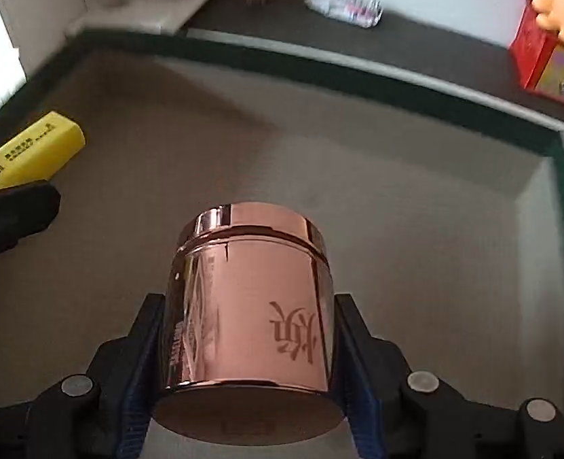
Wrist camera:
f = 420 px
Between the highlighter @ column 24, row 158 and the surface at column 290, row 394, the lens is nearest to the surface at column 290, row 394.
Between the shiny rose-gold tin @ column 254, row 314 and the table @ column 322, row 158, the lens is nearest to the shiny rose-gold tin.
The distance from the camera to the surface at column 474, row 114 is 19.0 centimeters.
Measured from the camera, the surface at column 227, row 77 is 21.7 centimeters away.
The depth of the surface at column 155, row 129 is 23.3 centimeters.
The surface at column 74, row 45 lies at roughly 20.5 centimeters from the camera.
